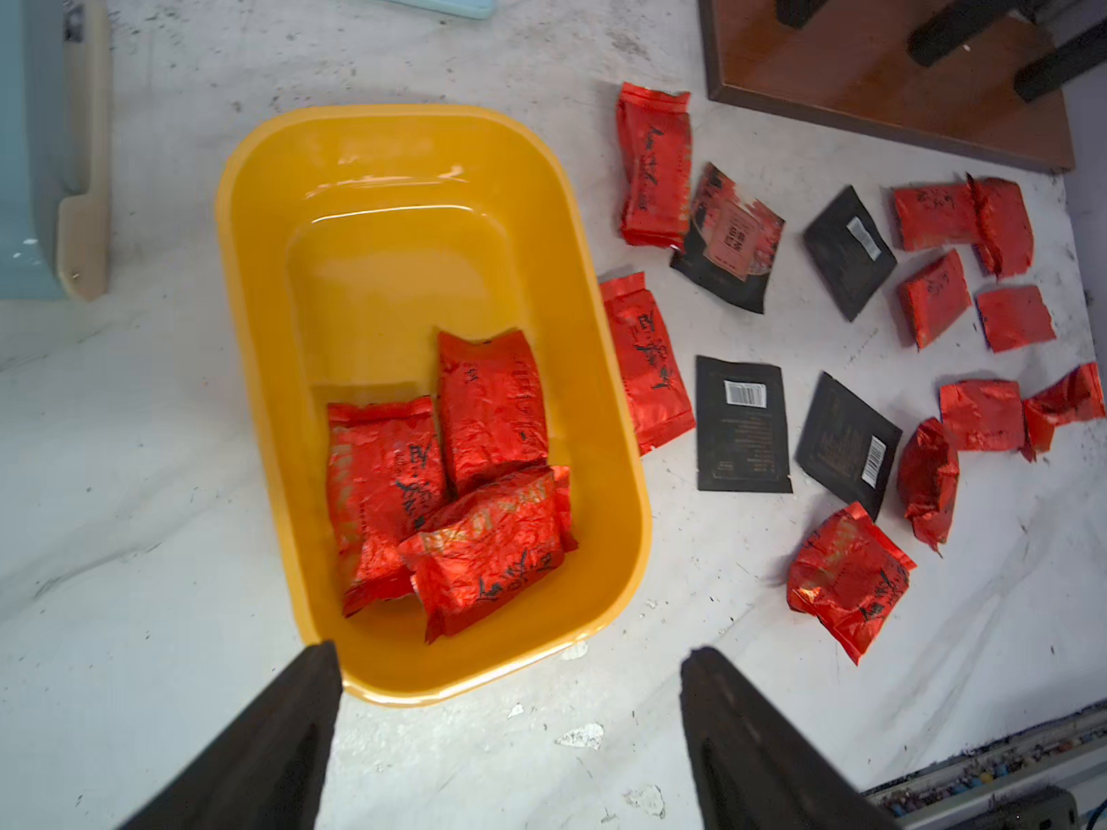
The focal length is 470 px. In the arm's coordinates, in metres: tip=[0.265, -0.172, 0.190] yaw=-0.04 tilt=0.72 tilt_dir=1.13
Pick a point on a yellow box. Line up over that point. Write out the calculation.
Yellow box: pixel (400, 226)
Going straight down, the gripper lands at: (426, 577)
Offset right in the picture ≈ -0.015 m
Offset up in the picture ≈ 0.181 m
Picture right, in the arm's axes = (cos(yaw), sin(yaw)) = (cos(-0.04), sin(-0.04)) = (0.999, -0.040)
Picture up, in the arm's axes = (-sin(yaw), cos(yaw)) = (0.040, 0.999)
Move = offset right × picture right + offset up × picture up = -0.015 × (0.999, -0.040) + 0.181 × (0.040, 0.999) = (-0.008, 0.181) m
New position = tip + move = (0.265, -0.172) + (-0.008, 0.181) = (0.257, 0.009) m
Length of the move = √((-0.008)² + 0.181²) = 0.181 m
Lined up before moving (within 0.02 m)? 0.181 ≥ 0.02, so no
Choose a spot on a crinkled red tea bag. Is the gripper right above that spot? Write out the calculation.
Crinkled red tea bag: pixel (848, 577)
Going straight down, the gripper lands at: (426, 577)
Offset right in the picture ≈ 0.283 m
Offset up in the picture ≈ -0.017 m
Picture right, in the arm's axes = (cos(yaw), sin(yaw)) = (cos(-0.04), sin(-0.04)) = (0.999, -0.040)
Picture up, in the arm's axes = (-sin(yaw), cos(yaw)) = (0.040, 0.999)
Move = offset right × picture right + offset up × picture up = 0.283 × (0.999, -0.040) + (-0.017) × (0.040, 0.999) = (0.282, -0.028) m
New position = tip + move = (0.265, -0.172) + (0.282, -0.028) = (0.547, -0.200) m
Length of the move = √(0.282² + (-0.028)²) = 0.283 m
Lined up (within 0.02 m)? 0.283 ≥ 0.02, so no
